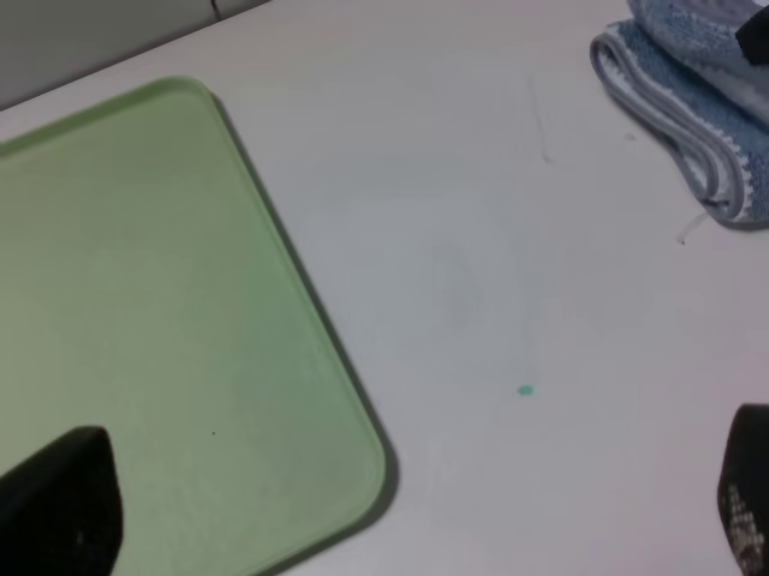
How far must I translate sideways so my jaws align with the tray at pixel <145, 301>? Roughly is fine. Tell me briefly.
Looks like 161mm to the left.
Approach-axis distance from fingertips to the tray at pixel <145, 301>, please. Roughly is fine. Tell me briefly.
Estimated 338mm.
